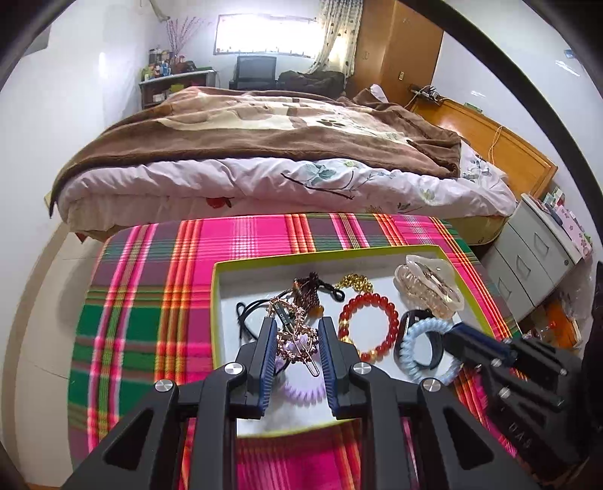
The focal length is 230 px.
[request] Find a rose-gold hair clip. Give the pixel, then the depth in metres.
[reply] (294, 333), 0.140 metres
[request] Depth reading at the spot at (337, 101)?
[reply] about 1.616 metres
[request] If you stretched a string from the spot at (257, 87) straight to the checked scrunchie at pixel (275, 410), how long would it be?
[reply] I can't spot any checked scrunchie.
